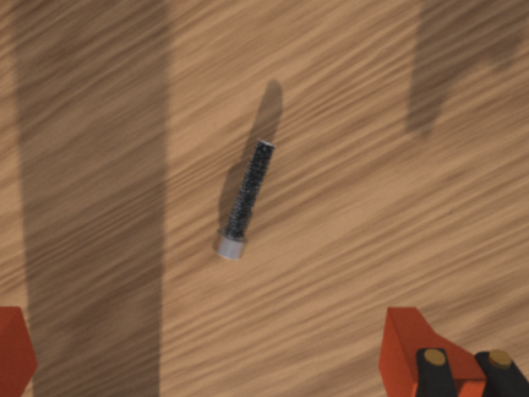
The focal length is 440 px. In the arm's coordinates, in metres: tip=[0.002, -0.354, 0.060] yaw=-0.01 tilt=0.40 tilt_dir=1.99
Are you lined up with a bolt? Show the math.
Bolt: pixel (233, 234)
Going straight down, the gripper lands at: (238, 287)
Offset right in the picture: about 0.001 m
Offset up in the picture: about 0.023 m
Picture right, in the arm's axes = (cos(yaw), sin(yaw)) = (cos(-0.01), sin(-0.01)) = (1.000, -0.010)
Picture up, in the arm's axes = (-sin(yaw), cos(yaw)) = (0.010, 1.000)
Move = offset right * picture right + offset up * picture up = 0.001 * (1.000, -0.010) + 0.023 * (0.010, 1.000) = (0.001, 0.023) m
Goal = tip + move = (0.002, -0.354) + (0.001, 0.023) = (0.003, -0.331) m
Distance to move = sqrt(0.001^2 + 0.023^2) = 0.023 m
Lined up (within 0.02 m)? 0.023 >= 0.02, so no
